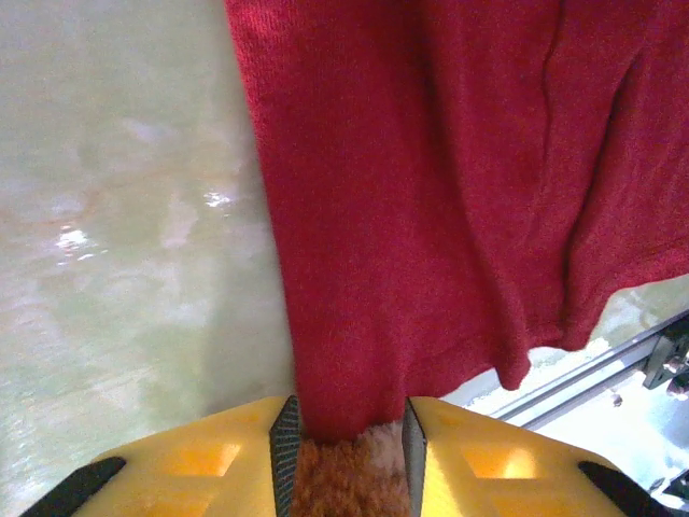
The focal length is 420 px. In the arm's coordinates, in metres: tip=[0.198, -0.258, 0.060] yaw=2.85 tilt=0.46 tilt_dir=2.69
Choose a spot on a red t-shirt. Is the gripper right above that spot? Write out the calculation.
Red t-shirt: at (475, 162)
Where the gripper would land: (290, 290)
Offset right in the picture ≈ 0.059 m
Offset up in the picture ≈ 0.031 m
Picture right, in the arm's axes = (cos(yaw), sin(yaw)) = (cos(2.85), sin(2.85)) = (-0.958, 0.287)
Picture up, in the arm's axes = (-sin(yaw), cos(yaw)) = (-0.287, -0.958)
Move = offset right · picture right + offset up · picture up = 0.059 · (-0.958, 0.287) + 0.031 · (-0.287, -0.958) = (-0.065, -0.013) m
New position = tip + move = (0.198, -0.258) + (-0.065, -0.013) = (0.133, -0.271) m
Distance to move = √((-0.065)² + (-0.013)²) = 0.066 m
Lined up (within 0.02 m)? 0.066 ≥ 0.02, so no
